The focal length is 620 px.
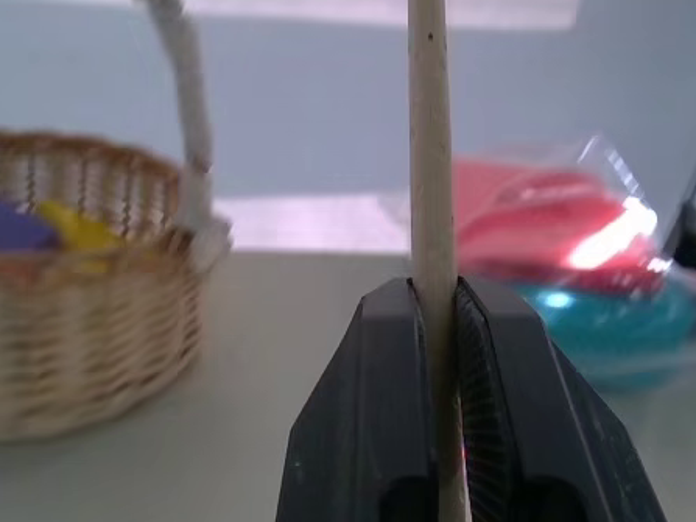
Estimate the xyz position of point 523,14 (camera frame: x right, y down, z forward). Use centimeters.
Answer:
(21.1, -29.6, 72.4)

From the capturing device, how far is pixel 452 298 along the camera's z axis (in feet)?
0.306

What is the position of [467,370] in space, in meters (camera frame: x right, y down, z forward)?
(0.015, 0.014, 0.079)

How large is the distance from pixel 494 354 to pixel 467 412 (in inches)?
0.40

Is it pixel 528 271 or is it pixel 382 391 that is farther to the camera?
pixel 528 271

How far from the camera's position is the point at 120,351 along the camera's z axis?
1.079ft

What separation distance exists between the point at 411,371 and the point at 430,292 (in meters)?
0.027

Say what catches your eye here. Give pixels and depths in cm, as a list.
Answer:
- stick [424, 108]: 9.9 cm

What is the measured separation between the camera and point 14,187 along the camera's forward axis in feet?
1.459

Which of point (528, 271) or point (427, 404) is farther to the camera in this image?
point (528, 271)

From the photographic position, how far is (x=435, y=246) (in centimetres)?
9.5

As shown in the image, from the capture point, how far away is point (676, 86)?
0.825 m

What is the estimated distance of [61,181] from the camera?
17.87 inches

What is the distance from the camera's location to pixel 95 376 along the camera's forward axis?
1.062 feet

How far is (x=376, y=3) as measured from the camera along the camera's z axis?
0.669 meters

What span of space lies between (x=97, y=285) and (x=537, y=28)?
25.00 inches

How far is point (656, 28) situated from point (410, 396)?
2.867 feet
